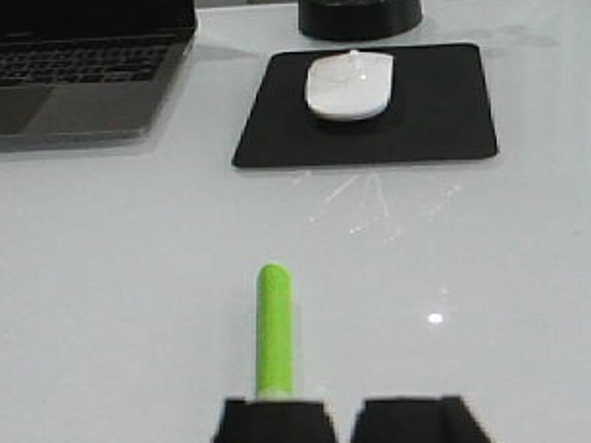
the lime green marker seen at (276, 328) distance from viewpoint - 41 centimeters.
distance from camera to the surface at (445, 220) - 50 centimeters.
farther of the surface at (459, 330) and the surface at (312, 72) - The surface at (312, 72).
